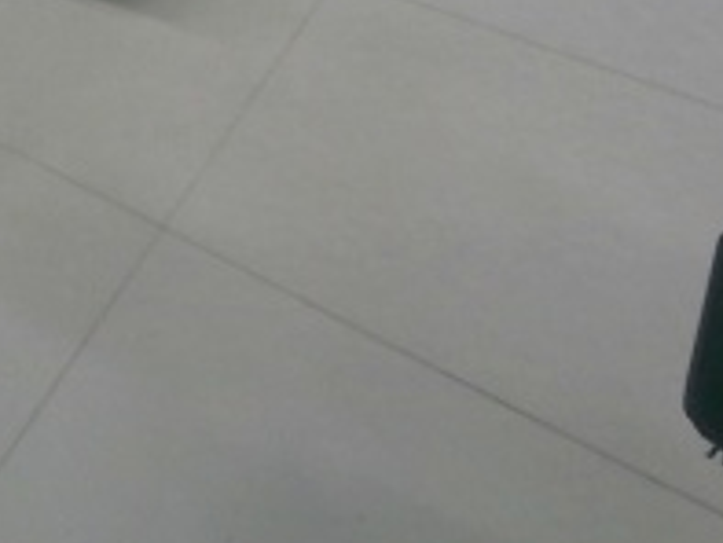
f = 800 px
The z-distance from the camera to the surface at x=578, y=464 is 17.9 centimeters.
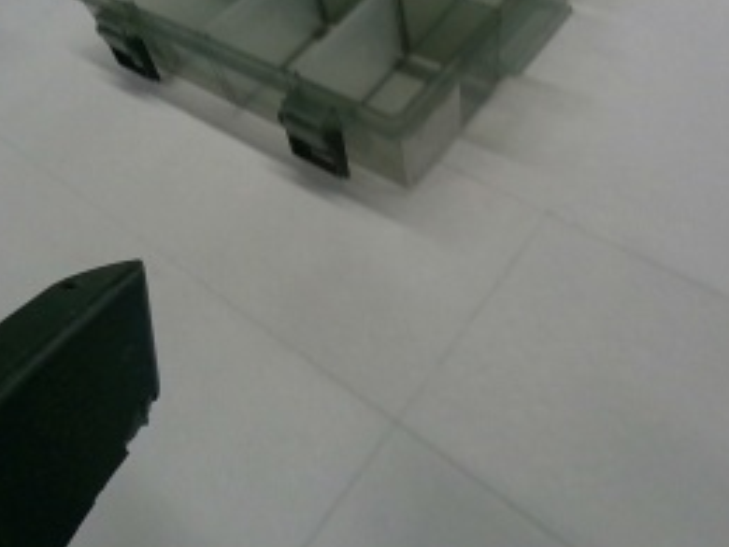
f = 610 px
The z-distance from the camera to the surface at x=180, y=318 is 22.7 centimeters.
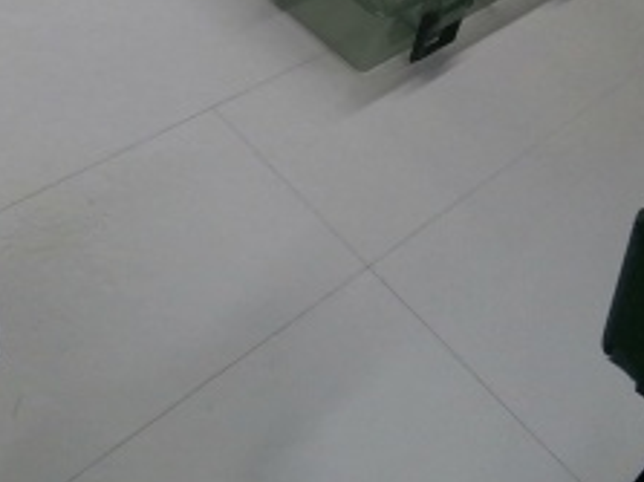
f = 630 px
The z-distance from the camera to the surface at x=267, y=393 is 19.3 centimeters.
